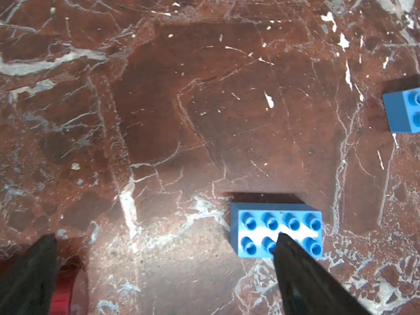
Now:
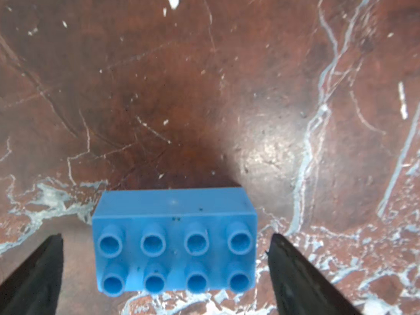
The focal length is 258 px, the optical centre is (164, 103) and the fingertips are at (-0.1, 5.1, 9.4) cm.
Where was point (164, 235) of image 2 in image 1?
[278, 219]
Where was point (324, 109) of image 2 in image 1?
[344, 161]
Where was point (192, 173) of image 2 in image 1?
[279, 194]
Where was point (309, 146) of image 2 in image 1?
[338, 181]
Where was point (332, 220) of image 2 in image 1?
[354, 227]
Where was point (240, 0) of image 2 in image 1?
[301, 106]
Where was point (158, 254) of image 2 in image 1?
[276, 230]
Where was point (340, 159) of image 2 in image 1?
[354, 189]
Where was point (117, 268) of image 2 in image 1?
[253, 238]
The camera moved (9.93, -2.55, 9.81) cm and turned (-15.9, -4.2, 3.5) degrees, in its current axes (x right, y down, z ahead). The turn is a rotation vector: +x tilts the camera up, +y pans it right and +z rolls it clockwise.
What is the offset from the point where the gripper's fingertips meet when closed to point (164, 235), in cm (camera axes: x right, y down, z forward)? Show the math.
Same point in image 1: (278, 219)
Lens distortion: small
Without the rotation = (278, 219) rotated by (15.9, 4.2, -3.5) degrees = (296, 136)
Disparity in x = 296 - 164 = 132 px
Pixels from centre = 296 - 164 = 132 px
Depth = (focal length * move right - pixels from centre * move ahead) / disparity = (258 * 9.93 - 132 * 9.81) / 132 = (2561.94 - 1294.92) / 132 = 1267.02 / 132 = 9.6 cm
Right of the camera ≈ 0.0 cm
Down from the camera ≈ 4.6 cm
Offset = (right, down, depth) - fingertips = (0.0, 4.6, 9.6) - (-0.1, 5.1, 9.4) = (0.1, -0.5, 0.2) cm
If I closed now, would that point be between the fingertips? yes
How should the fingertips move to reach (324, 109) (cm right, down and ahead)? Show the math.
Same point in image 1: (344, 161)
Lens distortion: small
Without the rotation = (344, 161) rotated by (15.9, 4.2, -3.5) degrees = (371, 78)
Disparity in x = 371 - 324 = 47 px
Pixels from centre = 371 - 164 = 207 px
Depth = (focal length * move right - pixels from centre * move ahead) / disparity = (258 * 9.93 - 207 * 9.81) / 47 = (2561.94 - 2030.67) / 47 = 531.27 / 47 = 11.3 cm
Right of the camera = (x - centre x) * depth / focal length = (324 - 164) * 11.3 / 258 = 7.0 cm
Down from the camera = (y - centre y) * depth / focal length = (109 - 103) * 11.3 / 258 = 0.3 cm
Offset = (right, down, depth) - fingertips = (7.0, 0.3, 11.3) - (-0.1, 5.1, 9.4) = (7.1, -4.8, 1.9) cm
If I closed now, would that point be between the fingertips? no
